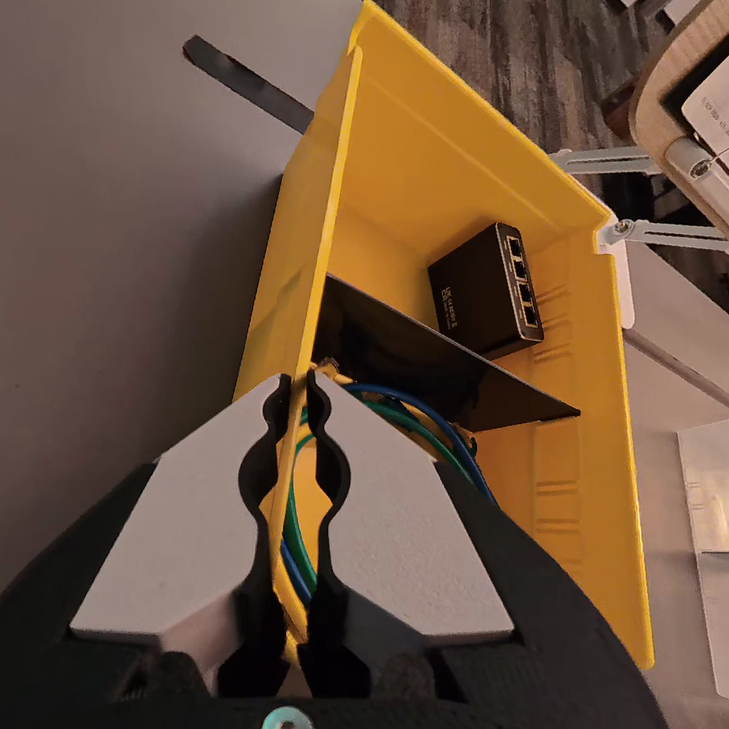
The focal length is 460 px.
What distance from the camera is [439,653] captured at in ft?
0.20

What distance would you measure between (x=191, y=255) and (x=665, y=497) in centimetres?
52.1

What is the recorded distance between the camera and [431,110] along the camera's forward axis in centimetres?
28.9

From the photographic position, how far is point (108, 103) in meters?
0.26

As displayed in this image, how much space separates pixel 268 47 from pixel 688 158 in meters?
0.30

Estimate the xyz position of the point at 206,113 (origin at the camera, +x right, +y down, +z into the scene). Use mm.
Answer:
(-102, -154, 296)

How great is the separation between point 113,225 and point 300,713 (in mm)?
250

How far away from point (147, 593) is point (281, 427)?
66 mm

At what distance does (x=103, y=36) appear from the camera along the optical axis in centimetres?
26.6

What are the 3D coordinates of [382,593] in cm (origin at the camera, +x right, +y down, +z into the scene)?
(0.2, 3.5, 6.6)

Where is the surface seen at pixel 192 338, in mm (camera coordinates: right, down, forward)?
(-95, -12, 240)

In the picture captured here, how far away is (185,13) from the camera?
1.024ft

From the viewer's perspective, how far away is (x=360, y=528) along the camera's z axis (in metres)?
0.08

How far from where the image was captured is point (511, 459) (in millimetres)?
317

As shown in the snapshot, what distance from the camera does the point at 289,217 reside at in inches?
9.62

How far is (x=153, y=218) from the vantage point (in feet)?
0.82

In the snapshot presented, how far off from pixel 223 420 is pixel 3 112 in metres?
0.23
